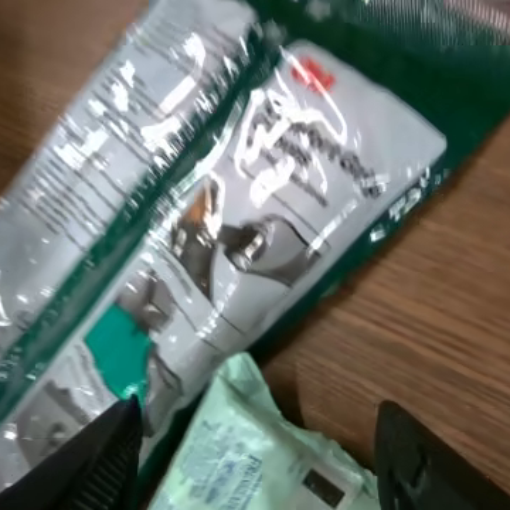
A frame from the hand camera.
What is the up/down distance the TCP must travel in the tool frame to align with the pale green packet located at (250, 454) in inches?
Answer:
1.5 down
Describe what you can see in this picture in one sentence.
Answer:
A shiny green and silver package with printed pictures and text lies on a brown wood-grain surface, with a pale green packet near your dark gripper fingers.
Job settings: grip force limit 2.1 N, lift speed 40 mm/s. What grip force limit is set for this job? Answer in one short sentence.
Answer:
The grip force limit is 2.1 N.
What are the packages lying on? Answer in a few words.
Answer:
A wood-grain surface
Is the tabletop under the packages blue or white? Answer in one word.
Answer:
Brown
How much left-right adjustment before the fingers are lined up with the pale green packet located at (250, 454) in inches?
Answer:
0.1 to the left
